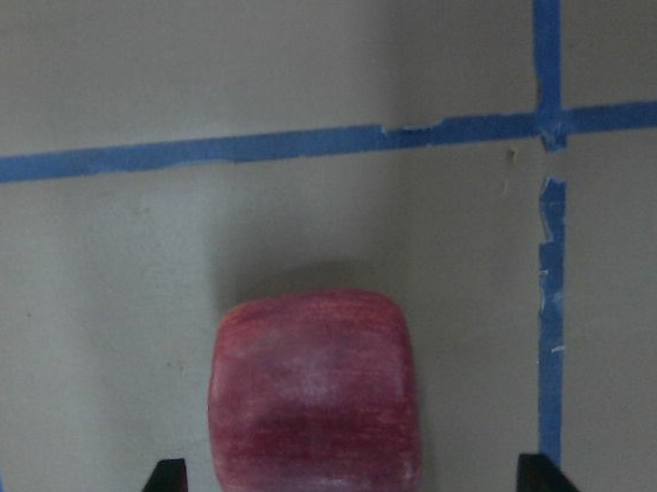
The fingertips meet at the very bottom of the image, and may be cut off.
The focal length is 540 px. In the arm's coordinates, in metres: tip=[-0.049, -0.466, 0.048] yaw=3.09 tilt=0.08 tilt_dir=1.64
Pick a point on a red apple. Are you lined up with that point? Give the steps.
Red apple: at (312, 403)
Where the gripper would land: (348, 466)
Gap right in the picture ≈ -0.010 m
Gap up in the picture ≈ 0.020 m
Picture right, in the arm's axes = (cos(yaw), sin(yaw)) = (cos(3.09), sin(3.09)) = (-0.999, 0.052)
Picture up, in the arm's axes = (-sin(yaw), cos(yaw)) = (-0.052, -0.999)
Move = gap right * picture right + gap up * picture up = -0.010 * (-0.999, 0.052) + 0.020 * (-0.052, -0.999) = (0.009, -0.021) m
Target = tip + move = (-0.049, -0.466) + (0.009, -0.021) = (-0.040, -0.487) m
Distance to move = sqrt(0.009^2 + (-0.021)^2) = 0.023 m
Lined up (within 0.02 m)? 0.023 >= 0.02, so no
